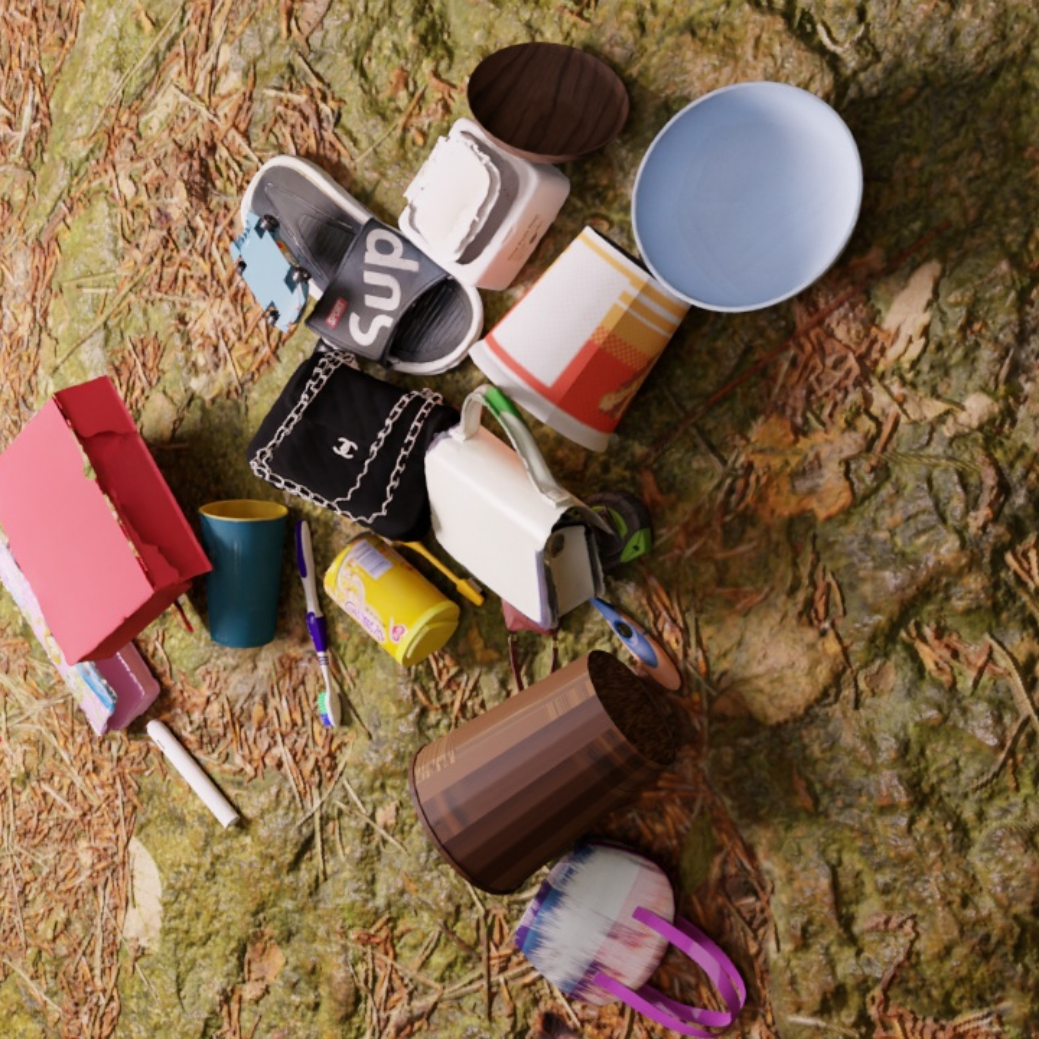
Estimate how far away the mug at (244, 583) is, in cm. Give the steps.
Opposite edges: (243, 499), (253, 647)
True size ≈ 13.3 cm
Apparent size = √((253 − 243)² + (647 − 499)²) = 148 px
Focal length ≈ 1320 px
Depth = focal length × true size ÷ apparent size = 1320 × 13.3 ÷ 148 = 118.6 cm
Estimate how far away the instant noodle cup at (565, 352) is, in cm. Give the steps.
Opposite edges: (648, 271), (525, 410)
True size ≈ 13.4 cm
Apparent size = √((648 − 525)² + (410 − 271)²) = 186 px
Depth = focal length × true size ÷ apparent size = 1320 × 13.4 ÷ 186 = 95.1 cm
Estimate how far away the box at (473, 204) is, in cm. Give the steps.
Opposite edges: (542, 163), (465, 284)
True size ≈ 10.9 cm
Apparent size = √((542 − 465)² + (284 − 163)²) = 143 px
Depth = focal length × true size ÷ apparent size = 1320 × 10.9 ÷ 143 = 100.6 cm
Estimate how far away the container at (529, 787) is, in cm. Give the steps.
Opposite edges: (438, 851), (652, 683)
True size ≈ 20.8 cm
Apparent size = √((652 − 438)² + (851 − 683)²) = 272 px
Depth = focal length × true size ÷ apparent size = 1320 × 20.8 ÷ 272 = 100.9 cm
